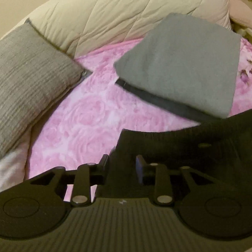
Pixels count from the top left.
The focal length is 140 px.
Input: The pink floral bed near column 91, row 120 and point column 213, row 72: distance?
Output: 33.6 cm.
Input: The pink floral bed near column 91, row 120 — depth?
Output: 40.8 cm.
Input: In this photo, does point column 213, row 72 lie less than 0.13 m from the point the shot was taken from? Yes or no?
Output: No.
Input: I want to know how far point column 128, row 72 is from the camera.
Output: 37.6 cm.
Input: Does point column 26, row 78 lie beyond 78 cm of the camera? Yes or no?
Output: No.
